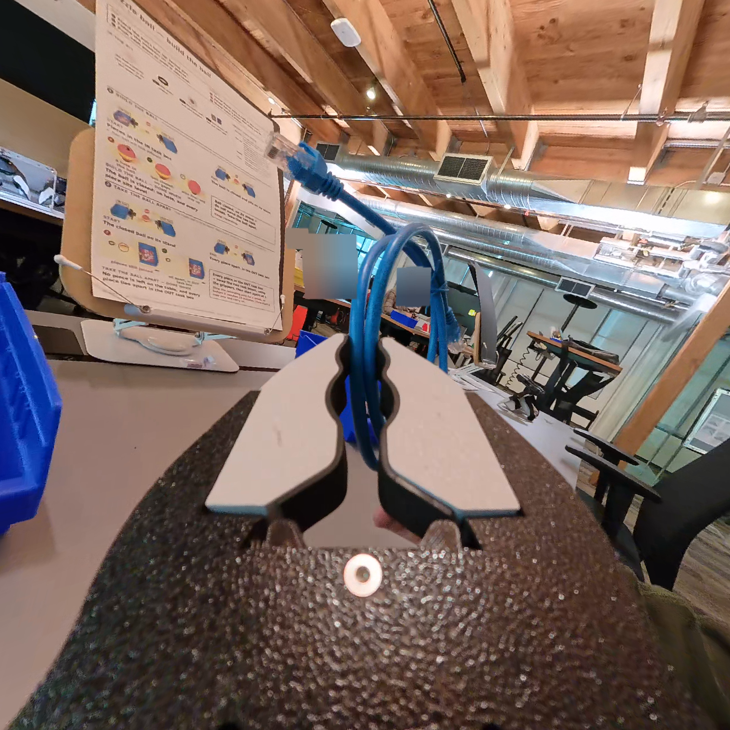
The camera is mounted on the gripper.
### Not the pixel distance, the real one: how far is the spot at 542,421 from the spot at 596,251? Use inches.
I get 196.2 in.

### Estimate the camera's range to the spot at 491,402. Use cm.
Somewhere near 132.5 cm.

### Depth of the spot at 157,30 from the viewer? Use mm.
It's about 455 mm away.

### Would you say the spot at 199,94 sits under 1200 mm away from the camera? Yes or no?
yes

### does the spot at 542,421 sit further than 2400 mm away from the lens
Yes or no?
no

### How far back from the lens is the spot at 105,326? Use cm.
The spot at 105,326 sits about 53.5 cm away.

